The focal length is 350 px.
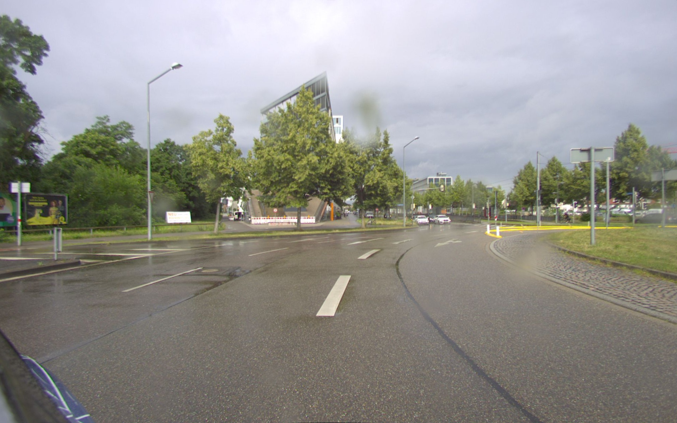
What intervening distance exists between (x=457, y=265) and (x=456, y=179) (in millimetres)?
60960

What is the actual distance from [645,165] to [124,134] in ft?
259

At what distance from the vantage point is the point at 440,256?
11.0m

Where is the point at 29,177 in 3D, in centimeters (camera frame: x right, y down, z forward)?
(-2307, -245, 2667)

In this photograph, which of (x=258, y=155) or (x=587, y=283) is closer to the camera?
(x=587, y=283)

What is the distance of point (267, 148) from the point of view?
34.1m

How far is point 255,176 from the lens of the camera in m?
31.4

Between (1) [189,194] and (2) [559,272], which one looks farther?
(1) [189,194]

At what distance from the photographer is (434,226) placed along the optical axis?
6210 cm

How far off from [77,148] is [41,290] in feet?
154

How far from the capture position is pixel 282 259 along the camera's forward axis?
11.3 meters

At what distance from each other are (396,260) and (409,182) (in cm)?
5641

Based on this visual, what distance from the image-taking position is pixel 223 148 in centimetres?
2538

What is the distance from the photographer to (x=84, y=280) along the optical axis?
8462mm

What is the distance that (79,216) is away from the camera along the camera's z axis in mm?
33224

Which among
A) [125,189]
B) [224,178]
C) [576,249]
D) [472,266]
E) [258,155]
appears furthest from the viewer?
[125,189]

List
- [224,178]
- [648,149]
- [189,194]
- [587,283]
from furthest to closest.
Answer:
1. [189,194]
2. [648,149]
3. [224,178]
4. [587,283]

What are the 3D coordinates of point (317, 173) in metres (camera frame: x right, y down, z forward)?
(-1.42, -3.16, 30.72)

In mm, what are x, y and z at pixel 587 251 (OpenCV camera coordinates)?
(7103, 1114, 9843)

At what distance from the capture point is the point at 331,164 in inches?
1196

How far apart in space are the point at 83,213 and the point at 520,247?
36343mm

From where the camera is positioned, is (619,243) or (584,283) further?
(619,243)

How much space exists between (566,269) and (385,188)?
2873cm
